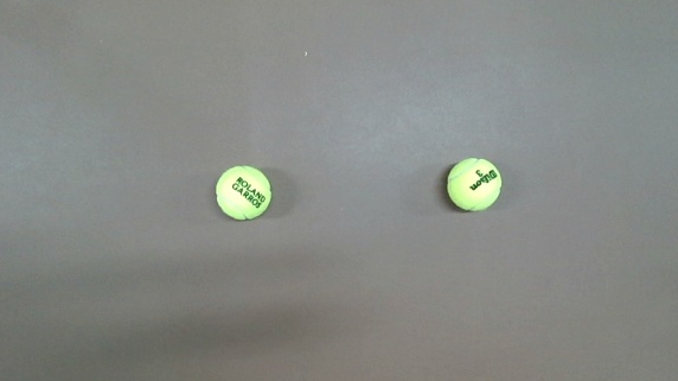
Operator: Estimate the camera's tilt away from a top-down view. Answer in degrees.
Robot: 1
